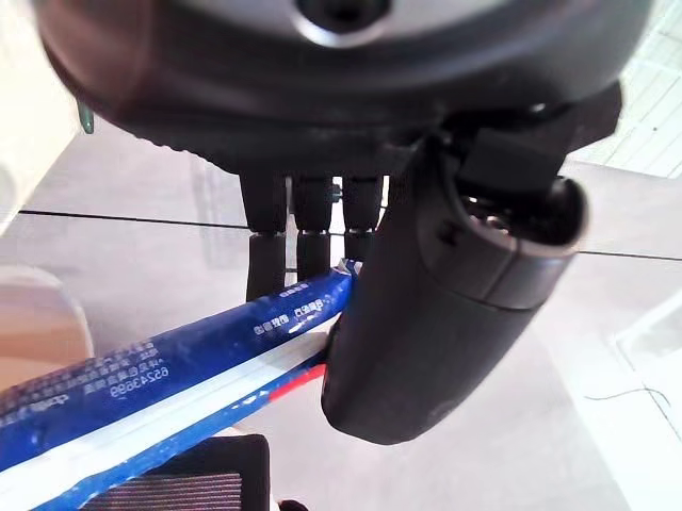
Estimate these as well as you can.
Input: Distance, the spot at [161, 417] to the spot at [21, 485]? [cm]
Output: Looks like 2.7 cm.
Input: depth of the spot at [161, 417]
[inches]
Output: Maybe 3.0 in.
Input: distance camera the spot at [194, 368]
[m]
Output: Depth: 0.083 m.
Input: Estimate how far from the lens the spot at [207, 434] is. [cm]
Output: 8.4 cm, roughly.
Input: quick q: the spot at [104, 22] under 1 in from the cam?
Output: No
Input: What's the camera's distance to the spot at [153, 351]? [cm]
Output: Approximately 8.2 cm.
